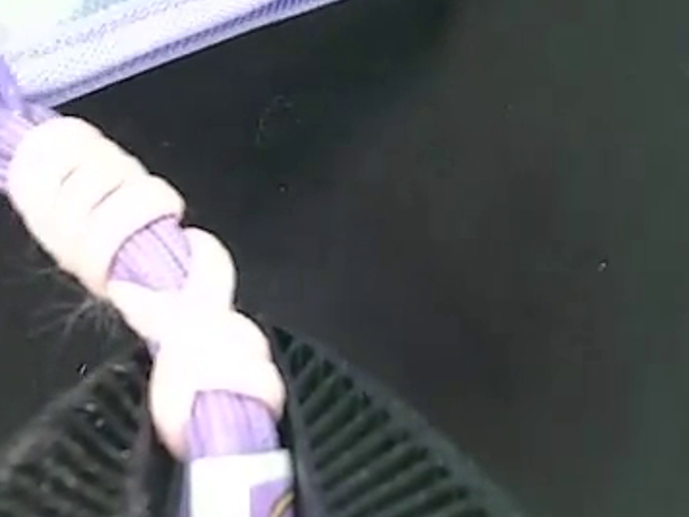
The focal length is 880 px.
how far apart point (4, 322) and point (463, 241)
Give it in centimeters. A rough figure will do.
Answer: 17 cm.
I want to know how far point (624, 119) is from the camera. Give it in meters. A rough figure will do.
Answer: 0.36 m.
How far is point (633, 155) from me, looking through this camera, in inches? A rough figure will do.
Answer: 14 in.
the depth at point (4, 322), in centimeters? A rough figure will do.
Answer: 27 cm.
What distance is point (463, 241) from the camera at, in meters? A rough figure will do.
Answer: 0.33 m.
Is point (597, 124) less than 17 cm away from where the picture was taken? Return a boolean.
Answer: False
